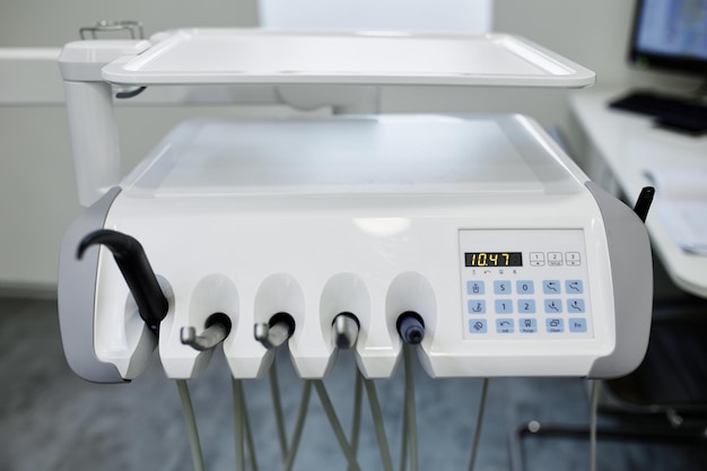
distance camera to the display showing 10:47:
87.3 cm
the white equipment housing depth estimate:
87.1 cm
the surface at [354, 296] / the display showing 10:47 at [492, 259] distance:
12.8 cm
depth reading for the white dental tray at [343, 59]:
93.2 cm
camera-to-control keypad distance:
86.3 cm
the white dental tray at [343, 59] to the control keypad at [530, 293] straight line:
28.1 cm
